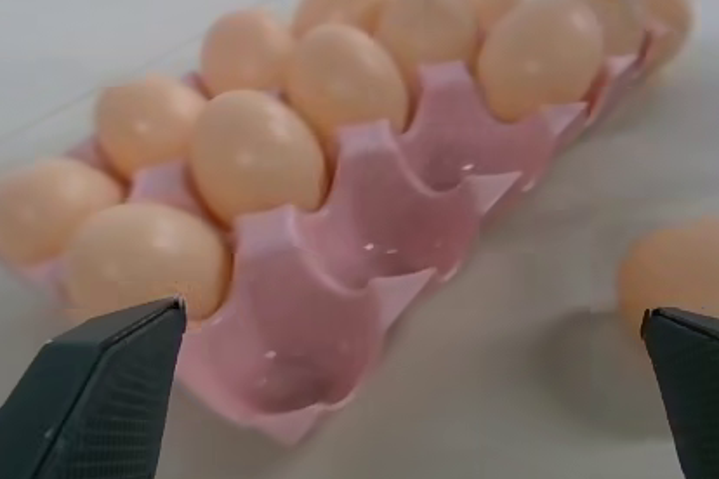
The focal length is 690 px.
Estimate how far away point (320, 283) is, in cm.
16.9
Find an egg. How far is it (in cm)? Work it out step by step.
Pixel: (539, 59)
Endpoints: (478, 74), (601, 34)
Apparent size = sqrt((601 - 478)**2 + (74 - 34)**2) = 129 px
Real size ~ 4.0 cm
Depth = focal length * real size / apparent size = 690 * 4.0 / 129 = 21.4 cm
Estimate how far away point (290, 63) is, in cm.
21.4
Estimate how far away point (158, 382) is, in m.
0.094
